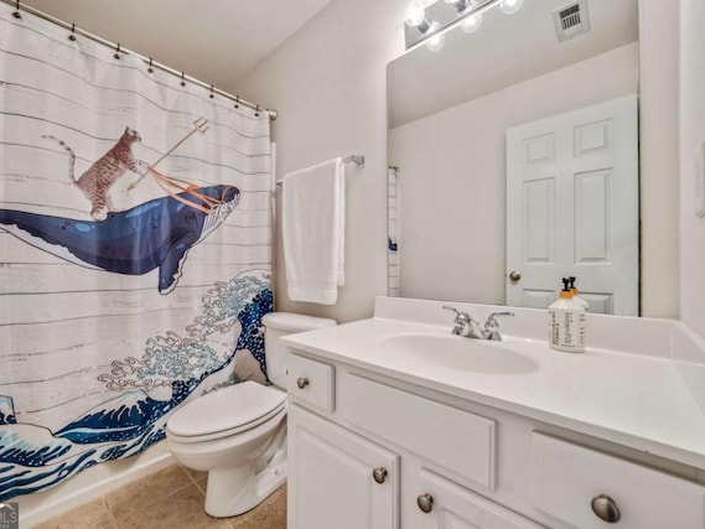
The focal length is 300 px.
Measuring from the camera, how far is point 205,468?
1.09 m

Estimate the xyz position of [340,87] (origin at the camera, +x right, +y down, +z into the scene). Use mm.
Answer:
(-67, -850, 1439)

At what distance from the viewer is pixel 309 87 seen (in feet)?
5.19

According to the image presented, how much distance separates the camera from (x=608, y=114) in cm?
85

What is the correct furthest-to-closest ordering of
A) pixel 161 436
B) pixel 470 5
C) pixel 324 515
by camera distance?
pixel 161 436
pixel 470 5
pixel 324 515

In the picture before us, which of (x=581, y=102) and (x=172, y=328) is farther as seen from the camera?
(x=172, y=328)

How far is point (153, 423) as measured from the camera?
133cm

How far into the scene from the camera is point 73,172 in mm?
1123

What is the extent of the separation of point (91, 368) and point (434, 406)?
1.35 meters

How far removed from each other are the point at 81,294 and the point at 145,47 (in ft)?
5.13

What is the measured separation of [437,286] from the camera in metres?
1.16

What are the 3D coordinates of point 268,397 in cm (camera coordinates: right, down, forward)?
(-38, 59, 132)

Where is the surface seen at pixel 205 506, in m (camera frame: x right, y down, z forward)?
(-0.61, 0.99, 1.20)

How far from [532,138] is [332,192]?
2.51ft

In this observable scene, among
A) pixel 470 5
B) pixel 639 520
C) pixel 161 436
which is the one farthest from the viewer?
pixel 161 436

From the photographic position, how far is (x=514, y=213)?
39.0 inches

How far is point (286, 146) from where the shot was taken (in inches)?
68.2

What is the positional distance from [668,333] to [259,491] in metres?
1.49

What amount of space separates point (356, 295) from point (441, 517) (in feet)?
2.87

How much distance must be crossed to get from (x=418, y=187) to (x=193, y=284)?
1.16 metres

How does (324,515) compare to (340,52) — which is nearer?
(324,515)

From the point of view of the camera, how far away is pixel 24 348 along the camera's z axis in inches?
40.0
